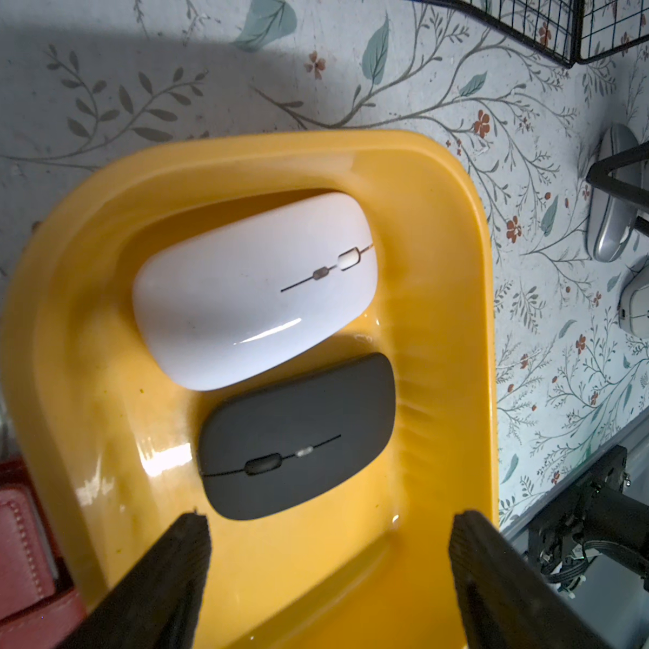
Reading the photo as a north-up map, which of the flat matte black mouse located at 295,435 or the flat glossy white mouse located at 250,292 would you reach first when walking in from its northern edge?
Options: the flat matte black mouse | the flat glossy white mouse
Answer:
the flat glossy white mouse
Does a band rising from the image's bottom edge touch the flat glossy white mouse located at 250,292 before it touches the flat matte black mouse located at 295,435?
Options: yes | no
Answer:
no
